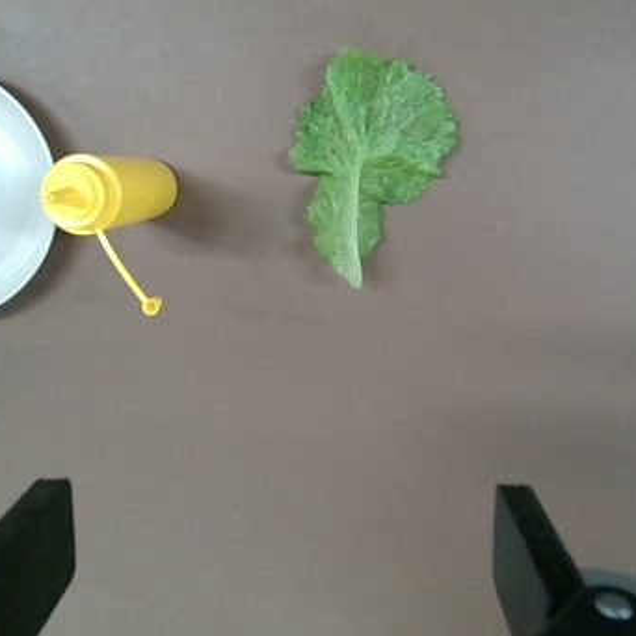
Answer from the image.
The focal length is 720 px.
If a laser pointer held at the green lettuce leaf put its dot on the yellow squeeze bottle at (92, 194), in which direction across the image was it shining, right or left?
left
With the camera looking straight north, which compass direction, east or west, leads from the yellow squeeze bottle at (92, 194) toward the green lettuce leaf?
east
